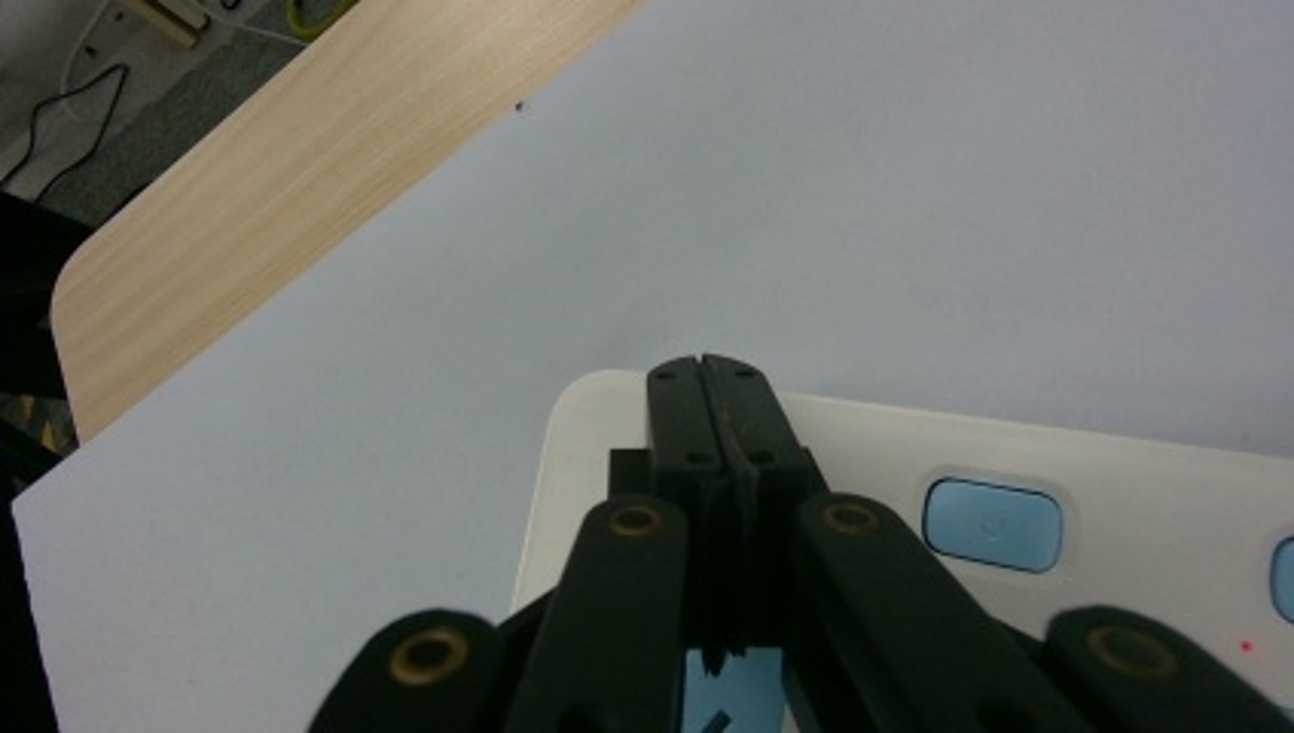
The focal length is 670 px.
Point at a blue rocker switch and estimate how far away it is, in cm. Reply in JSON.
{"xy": [996, 523], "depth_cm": 9.6}
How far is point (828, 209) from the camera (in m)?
0.144
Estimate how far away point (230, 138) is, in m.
0.241
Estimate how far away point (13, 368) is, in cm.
104.6
